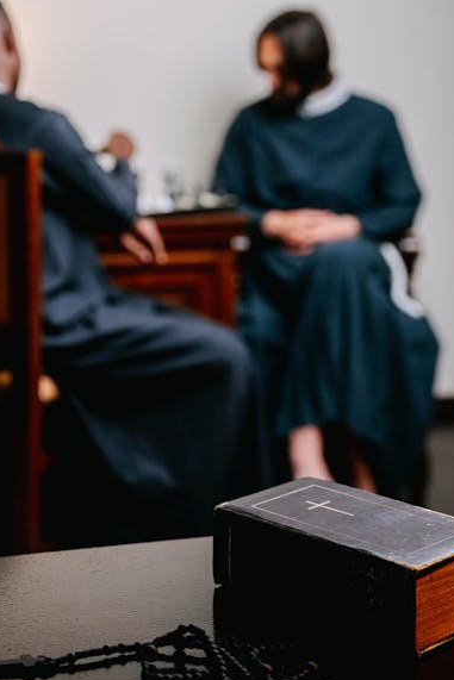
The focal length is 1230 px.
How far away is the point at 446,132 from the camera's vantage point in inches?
184

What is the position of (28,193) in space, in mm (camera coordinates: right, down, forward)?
(-394, -290, 2418)

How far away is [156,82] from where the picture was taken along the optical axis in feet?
14.0

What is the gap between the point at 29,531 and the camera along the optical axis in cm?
257

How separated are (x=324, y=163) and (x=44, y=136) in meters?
1.36

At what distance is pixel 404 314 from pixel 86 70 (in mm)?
1444

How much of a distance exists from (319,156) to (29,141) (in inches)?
54.0

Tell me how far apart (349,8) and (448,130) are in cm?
61

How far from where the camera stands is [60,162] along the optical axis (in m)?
2.83

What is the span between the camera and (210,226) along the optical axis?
3444mm

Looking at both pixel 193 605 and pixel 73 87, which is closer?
pixel 193 605

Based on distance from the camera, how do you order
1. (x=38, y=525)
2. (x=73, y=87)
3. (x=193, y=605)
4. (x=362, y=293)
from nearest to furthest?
1. (x=193, y=605)
2. (x=38, y=525)
3. (x=362, y=293)
4. (x=73, y=87)

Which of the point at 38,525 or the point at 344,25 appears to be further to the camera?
the point at 344,25

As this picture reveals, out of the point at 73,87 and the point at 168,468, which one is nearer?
the point at 168,468

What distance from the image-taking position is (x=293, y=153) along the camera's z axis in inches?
156

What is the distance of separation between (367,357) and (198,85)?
132 cm

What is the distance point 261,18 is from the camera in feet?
14.3

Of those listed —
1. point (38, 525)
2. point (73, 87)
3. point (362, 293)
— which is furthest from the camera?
point (73, 87)

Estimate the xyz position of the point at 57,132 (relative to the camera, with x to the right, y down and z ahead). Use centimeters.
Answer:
(-39, -48, 281)

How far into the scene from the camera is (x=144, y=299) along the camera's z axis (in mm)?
3200

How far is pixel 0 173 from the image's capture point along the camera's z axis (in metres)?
2.43

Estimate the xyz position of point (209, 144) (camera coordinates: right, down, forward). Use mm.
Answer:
(-64, -699, 4376)

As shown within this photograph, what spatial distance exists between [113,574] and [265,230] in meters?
2.48
